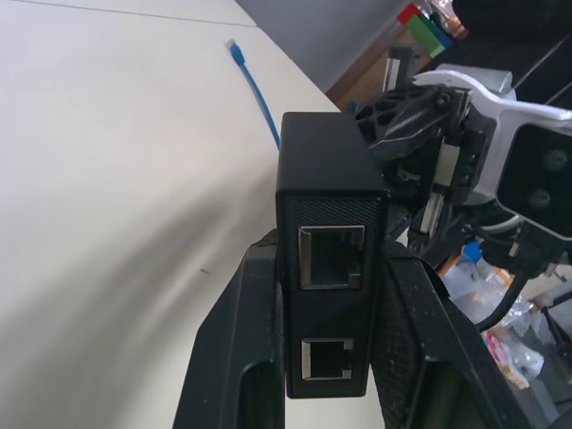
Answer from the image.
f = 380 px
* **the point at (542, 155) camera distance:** 148 mm.
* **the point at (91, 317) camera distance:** 176 mm.
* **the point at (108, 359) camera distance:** 170 mm.
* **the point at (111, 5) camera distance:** 373 mm.
